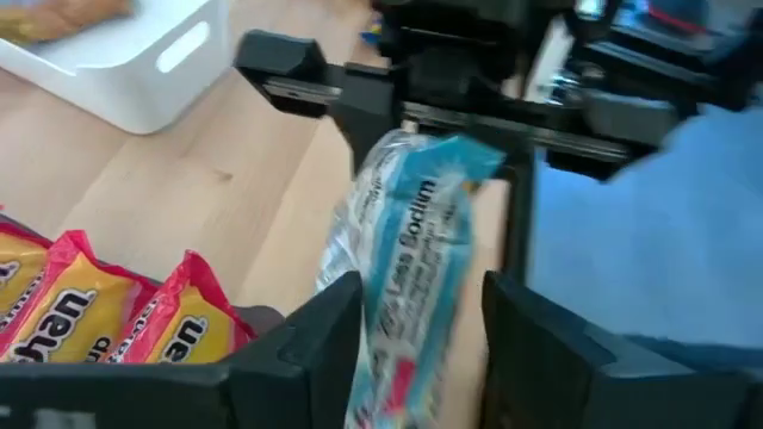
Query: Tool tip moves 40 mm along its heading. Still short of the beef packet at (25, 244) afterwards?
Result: yes
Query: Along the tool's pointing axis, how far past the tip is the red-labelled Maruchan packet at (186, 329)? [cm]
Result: 5.3
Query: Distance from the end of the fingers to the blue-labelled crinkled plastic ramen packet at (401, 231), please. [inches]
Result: 0.6
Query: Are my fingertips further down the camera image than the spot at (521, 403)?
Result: no
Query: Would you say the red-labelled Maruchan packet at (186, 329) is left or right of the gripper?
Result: left
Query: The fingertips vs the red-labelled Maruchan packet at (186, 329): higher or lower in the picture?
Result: higher
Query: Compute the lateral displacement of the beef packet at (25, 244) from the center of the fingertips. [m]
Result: left by 0.182
